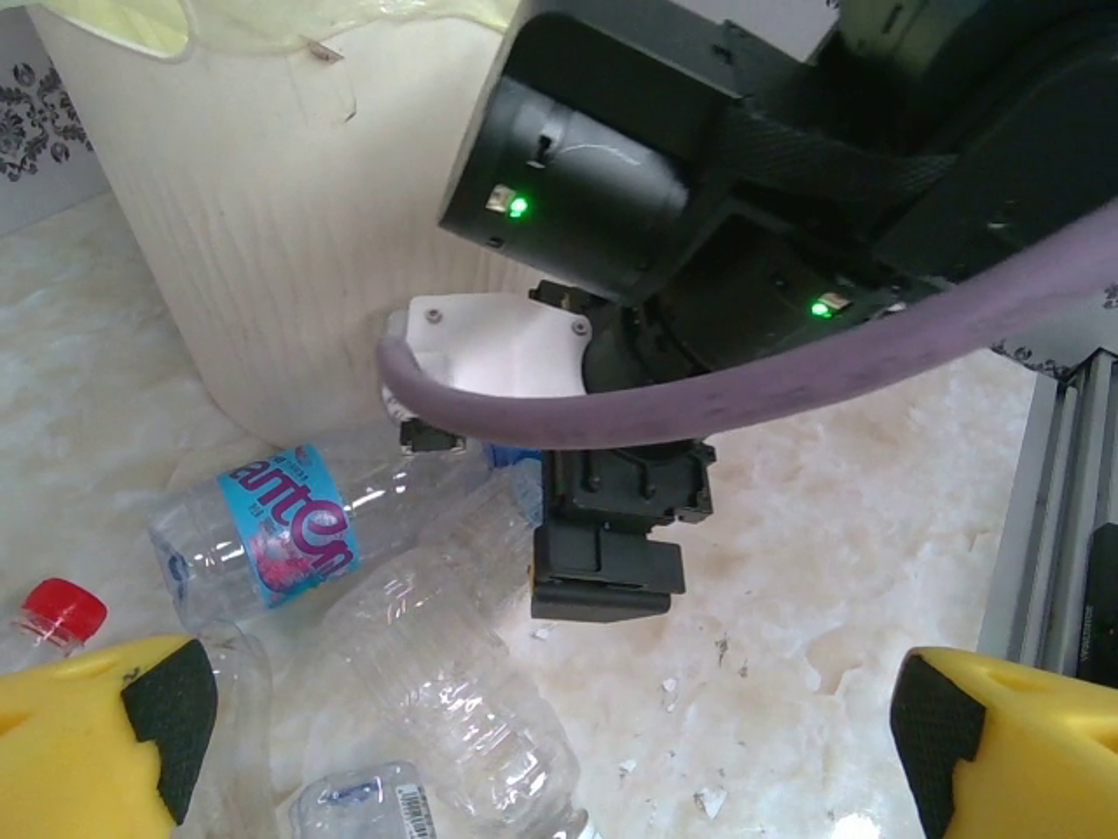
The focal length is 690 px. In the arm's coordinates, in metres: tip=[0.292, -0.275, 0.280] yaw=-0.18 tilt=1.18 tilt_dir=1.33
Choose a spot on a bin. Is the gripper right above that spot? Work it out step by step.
Bin: pixel (299, 210)
Going straight down, the gripper lands: below the picture
Offset right in the picture ≈ -0.090 m
Offset up in the picture ≈ 0.201 m
Picture right, in the arm's axes = (cos(yaw), sin(yaw)) = (cos(-0.18), sin(-0.18)) = (0.984, -0.179)
Picture up, in the arm's axes = (-sin(yaw), cos(yaw)) = (0.179, 0.984)
Move = offset right × picture right + offset up × picture up = -0.090 × (0.984, -0.179) + 0.201 × (0.179, 0.984) = (-0.053, 0.214) m
New position = tip + move = (0.292, -0.275) + (-0.053, 0.214) = (0.239, -0.061) m
Length of the move = √((-0.053)² + 0.214²) = 0.220 m
Lined up (within 0.02 m)? 0.220 ≥ 0.02, so no
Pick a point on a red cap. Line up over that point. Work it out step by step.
Red cap: pixel (65, 612)
Going straight down, the gripper lands: below the picture
Offset right in the picture ≈ -0.184 m
Offset up in the picture ≈ 0.098 m
Picture right, in the arm's axes = (cos(yaw), sin(yaw)) = (cos(-0.18), sin(-0.18)) = (0.984, -0.179)
Picture up, in the arm's axes = (-sin(yaw), cos(yaw)) = (0.179, 0.984)
Move = offset right × picture right + offset up × picture up = -0.184 × (0.984, -0.179) + 0.098 × (0.179, 0.984) = (-0.164, 0.129) m
New position = tip + move = (0.292, -0.275) + (-0.164, 0.129) = (0.128, -0.146) m
Length of the move = √((-0.164)² + 0.129²) = 0.209 m
Lined up before the move (within 0.02 m)? 0.209 ≥ 0.02, so no
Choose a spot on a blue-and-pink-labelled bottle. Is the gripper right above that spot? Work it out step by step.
Blue-and-pink-labelled bottle: pixel (289, 526)
Going straight down, the gripper lands: below the picture
Offset right in the picture ≈ -0.094 m
Offset up in the picture ≈ 0.135 m
Picture right, in the arm's axes = (cos(yaw), sin(yaw)) = (cos(-0.18), sin(-0.18)) = (0.984, -0.179)
Picture up, in the arm's axes = (-sin(yaw), cos(yaw)) = (0.179, 0.984)
Move = offset right × picture right + offset up × picture up = -0.094 × (0.984, -0.179) + 0.135 × (0.179, 0.984) = (-0.068, 0.150) m
New position = tip + move = (0.292, -0.275) + (-0.068, 0.150) = (0.224, -0.125) m
Length of the move = √((-0.068)² + 0.150²) = 0.165 m
Lined up (within 0.02 m)? 0.165 ≥ 0.02, so no
